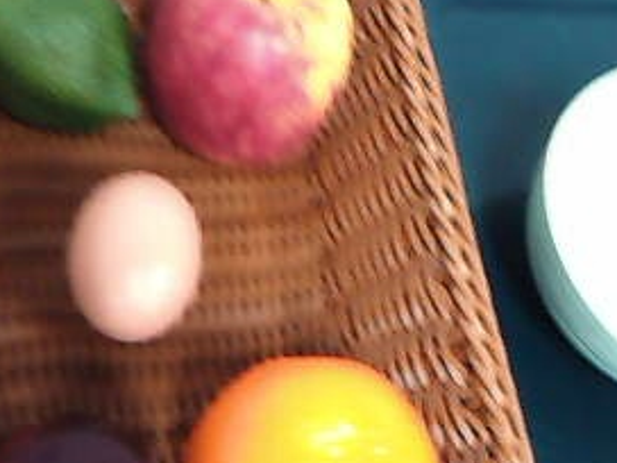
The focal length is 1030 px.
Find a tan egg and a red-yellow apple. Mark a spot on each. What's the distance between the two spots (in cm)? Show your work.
Tan egg: at (134, 246), depth ~ 32.9 cm
Red-yellow apple: at (252, 26), depth ~ 33.2 cm
Gap in the image plane ~ 8.0 cm
Depth gap = 33.2 - 32.9 = 0.3 cm
Straight-line distance = sqrt(gap in the image plane**2 + depth gap**2) = sqrt(8.0**2 + 0.3**2) = 8.0 cm
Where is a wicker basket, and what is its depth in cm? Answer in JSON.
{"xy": [343, 253], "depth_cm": 38.1}
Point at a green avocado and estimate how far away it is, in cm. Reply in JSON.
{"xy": [14, 14], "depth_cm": 33.4}
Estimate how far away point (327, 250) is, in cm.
38.7
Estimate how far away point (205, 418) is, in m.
0.31
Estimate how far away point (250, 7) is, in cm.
33.3
